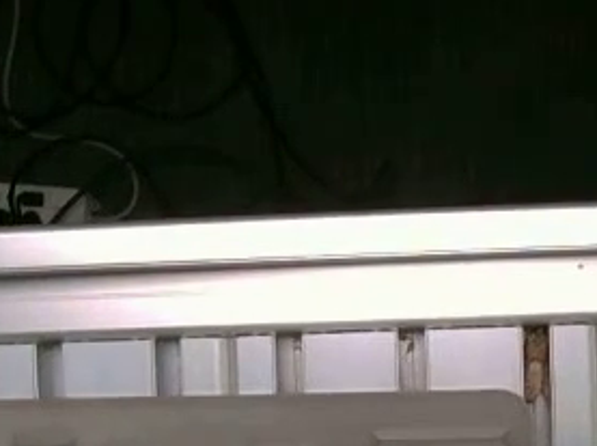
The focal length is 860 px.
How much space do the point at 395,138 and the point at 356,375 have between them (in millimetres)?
867

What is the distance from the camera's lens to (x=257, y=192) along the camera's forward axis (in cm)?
114.1

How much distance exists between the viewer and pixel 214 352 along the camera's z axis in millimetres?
280

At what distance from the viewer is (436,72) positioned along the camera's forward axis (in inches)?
43.96

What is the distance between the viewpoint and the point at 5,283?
29.5 cm

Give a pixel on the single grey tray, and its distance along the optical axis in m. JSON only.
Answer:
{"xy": [328, 425], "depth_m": 0.264}

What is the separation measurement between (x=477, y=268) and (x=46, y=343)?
0.471 feet

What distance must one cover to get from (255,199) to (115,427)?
872mm

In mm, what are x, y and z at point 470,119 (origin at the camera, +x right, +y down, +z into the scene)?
(223, -132, 1103)

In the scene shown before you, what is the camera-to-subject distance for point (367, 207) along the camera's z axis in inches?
43.88

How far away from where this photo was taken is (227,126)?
45.58 inches

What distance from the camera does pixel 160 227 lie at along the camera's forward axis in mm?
287

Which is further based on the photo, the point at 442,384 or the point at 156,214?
the point at 156,214

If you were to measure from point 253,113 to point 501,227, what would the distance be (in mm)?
904

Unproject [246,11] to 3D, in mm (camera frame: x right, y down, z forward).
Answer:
(-62, -270, 1168)

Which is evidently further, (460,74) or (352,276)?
(460,74)

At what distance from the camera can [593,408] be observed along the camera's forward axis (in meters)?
0.259

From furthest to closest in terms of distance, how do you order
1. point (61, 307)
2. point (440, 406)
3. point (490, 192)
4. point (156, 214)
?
1. point (156, 214)
2. point (490, 192)
3. point (61, 307)
4. point (440, 406)
